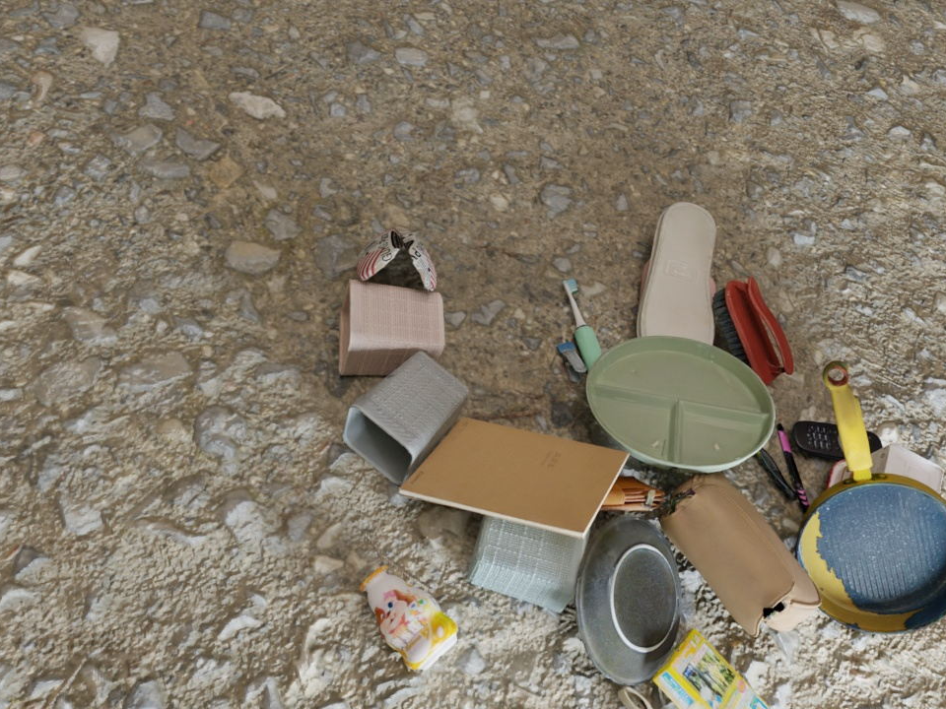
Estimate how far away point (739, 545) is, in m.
0.976
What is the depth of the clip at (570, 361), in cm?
116.3
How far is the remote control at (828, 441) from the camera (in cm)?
121.4
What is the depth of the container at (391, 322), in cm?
106.6
